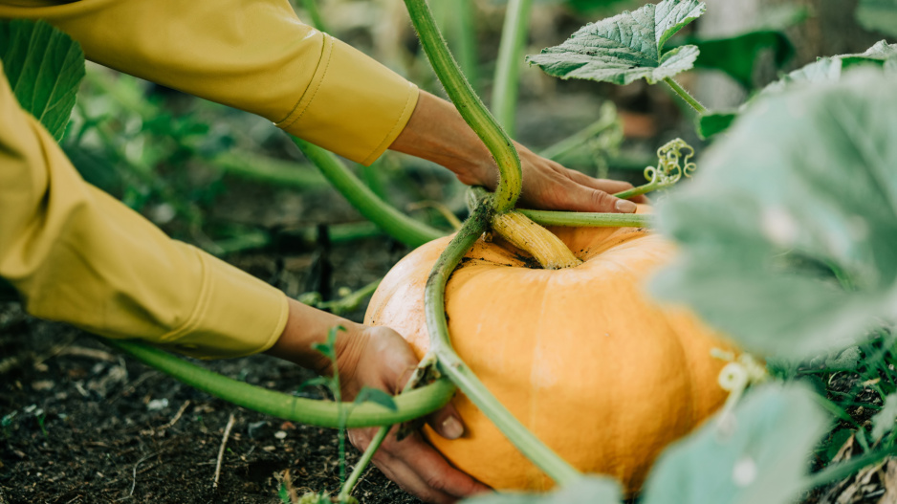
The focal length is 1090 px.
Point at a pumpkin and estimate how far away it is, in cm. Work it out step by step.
Position in the image: (563, 352)
Opposite edges: (374, 295), (721, 404)
Size in the image = √((721 - 374)² + (404 - 295)²) = 364 px
Actual size ≈ 30.0 cm
Depth = focal length × actual size / size in the image = 1090 × 30.0 / 364 = 89.8 cm
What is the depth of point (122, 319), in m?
0.824
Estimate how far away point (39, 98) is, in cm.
93.9
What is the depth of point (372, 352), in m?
0.921
